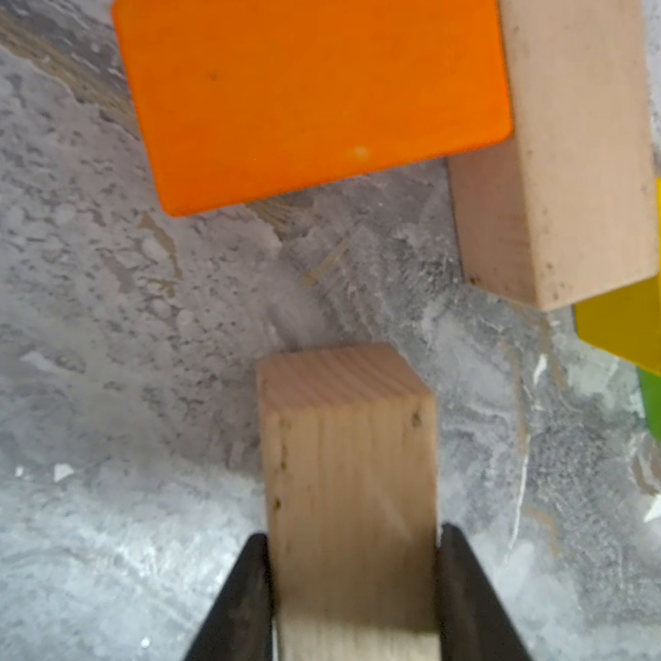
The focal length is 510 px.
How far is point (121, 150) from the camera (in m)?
0.096
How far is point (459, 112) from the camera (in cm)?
8.3
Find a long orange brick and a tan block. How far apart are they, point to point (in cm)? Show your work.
Long orange brick: at (329, 74), depth ≈ 7.7 cm
Tan block: at (349, 409), depth ≈ 8.1 cm
Difference across the image ≈ 4.8 cm
Depth difference = 8.1 - 7.7 = 0.4 cm
Total distance = sqrt(difference across the image^2 + depth difference^2) = sqrt(4.8^2 + 0.4^2) = 4.8 cm
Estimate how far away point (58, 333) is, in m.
0.096
